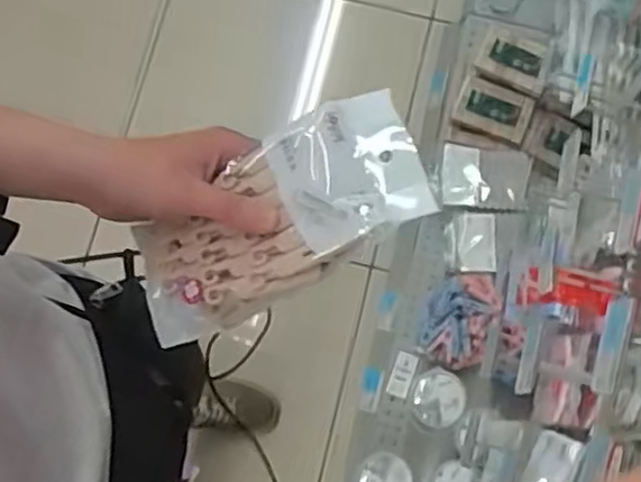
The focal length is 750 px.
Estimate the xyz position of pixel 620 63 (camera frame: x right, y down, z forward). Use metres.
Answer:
(0.521, -0.308, 1.307)

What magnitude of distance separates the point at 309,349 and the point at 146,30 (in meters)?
0.912

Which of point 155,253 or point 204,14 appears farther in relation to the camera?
point 204,14

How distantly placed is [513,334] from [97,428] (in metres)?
0.955

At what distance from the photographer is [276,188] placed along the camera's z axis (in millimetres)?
470

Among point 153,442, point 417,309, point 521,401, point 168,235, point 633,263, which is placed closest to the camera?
point 168,235

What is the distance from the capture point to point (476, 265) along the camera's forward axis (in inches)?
55.37

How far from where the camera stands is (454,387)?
1.343 m

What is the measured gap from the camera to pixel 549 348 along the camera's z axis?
1.025 metres

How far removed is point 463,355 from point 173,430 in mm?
868

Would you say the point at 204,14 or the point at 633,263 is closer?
the point at 633,263

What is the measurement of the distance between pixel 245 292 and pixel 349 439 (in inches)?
40.33

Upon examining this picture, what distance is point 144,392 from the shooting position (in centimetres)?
59.8

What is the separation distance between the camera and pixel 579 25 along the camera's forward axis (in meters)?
1.429

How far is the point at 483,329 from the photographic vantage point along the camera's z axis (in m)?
1.353

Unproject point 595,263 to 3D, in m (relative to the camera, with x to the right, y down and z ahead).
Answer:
(0.371, 0.030, 1.010)

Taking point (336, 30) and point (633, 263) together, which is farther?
point (336, 30)

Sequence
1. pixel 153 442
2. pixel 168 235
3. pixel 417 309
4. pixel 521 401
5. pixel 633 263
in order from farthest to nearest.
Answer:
1. pixel 417 309
2. pixel 521 401
3. pixel 633 263
4. pixel 153 442
5. pixel 168 235

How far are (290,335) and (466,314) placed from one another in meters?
0.427

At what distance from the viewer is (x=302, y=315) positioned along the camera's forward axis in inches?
64.37

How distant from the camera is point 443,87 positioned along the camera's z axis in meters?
1.511

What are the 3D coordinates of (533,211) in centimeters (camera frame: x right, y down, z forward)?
(40.0, -5.5, 140.6)

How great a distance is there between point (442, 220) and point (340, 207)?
104.3 centimetres
